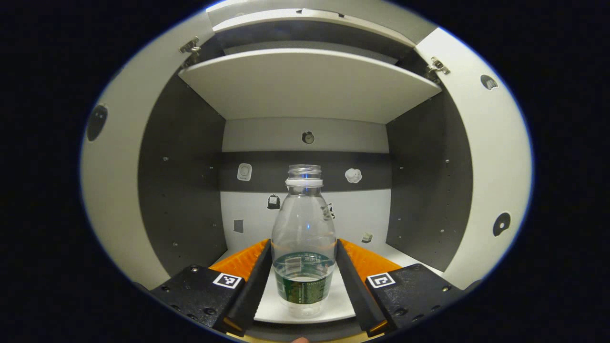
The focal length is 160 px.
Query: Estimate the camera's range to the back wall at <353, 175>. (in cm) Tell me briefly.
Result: The camera sees the back wall at <353, 175> at a depth of 39.2 cm.
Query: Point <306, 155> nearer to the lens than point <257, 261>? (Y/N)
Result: N.
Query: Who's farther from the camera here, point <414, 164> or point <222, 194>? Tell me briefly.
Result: Comparing how far point <414, 164> and point <222, 194> are from the camera, the farther is point <222, 194>.
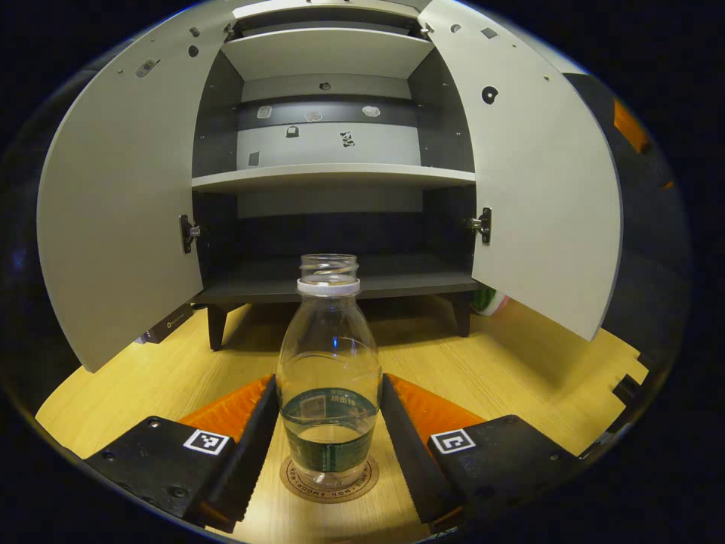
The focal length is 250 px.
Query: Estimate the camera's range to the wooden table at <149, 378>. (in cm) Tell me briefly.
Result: The camera sees the wooden table at <149, 378> at a depth of 24.0 cm.
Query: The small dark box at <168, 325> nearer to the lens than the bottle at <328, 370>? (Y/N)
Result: N.
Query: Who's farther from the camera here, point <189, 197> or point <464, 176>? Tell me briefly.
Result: Comparing how far point <189, 197> and point <464, 176> are from the camera, the farther is point <464, 176>.
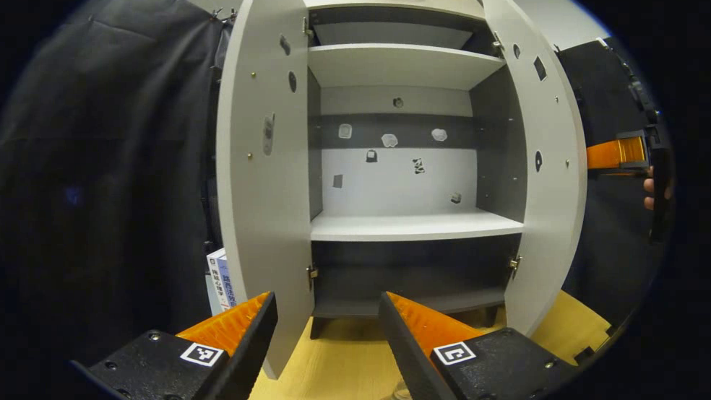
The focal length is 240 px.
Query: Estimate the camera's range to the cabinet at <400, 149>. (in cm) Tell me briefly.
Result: The camera sees the cabinet at <400, 149> at a depth of 66.4 cm.
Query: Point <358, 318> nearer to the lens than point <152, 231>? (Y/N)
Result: Y.
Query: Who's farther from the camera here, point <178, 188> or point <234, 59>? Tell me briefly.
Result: Comparing how far point <178, 188> and point <234, 59> are from the camera, the farther is point <178, 188>.
